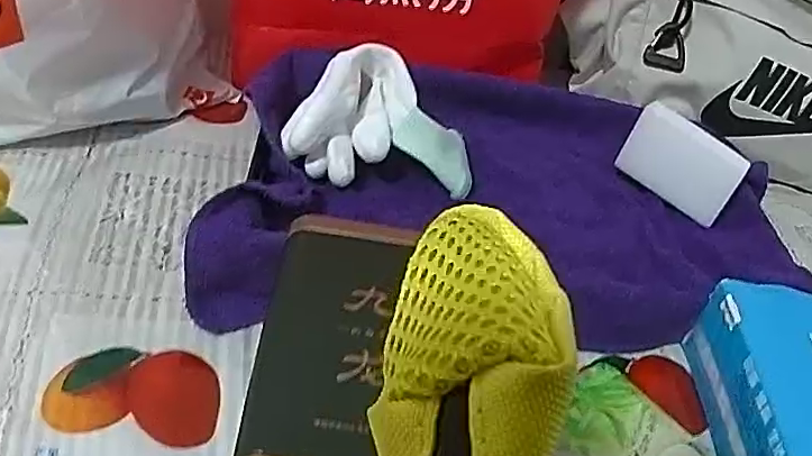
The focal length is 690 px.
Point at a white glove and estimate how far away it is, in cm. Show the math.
Position in the image: (349, 119)
Opposite edges: (315, 87), (392, 141)
Size in pixels = √((392 − 315)² + (141 − 87)²) = 94 px
Actual size ≈ 5.4 cm
Distance from the camera = focal length × actual size / size in pixels = 690 × 5.4 / 94 = 39.6 cm
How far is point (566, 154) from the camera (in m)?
0.479
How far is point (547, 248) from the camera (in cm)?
39.9
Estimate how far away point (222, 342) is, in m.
0.310
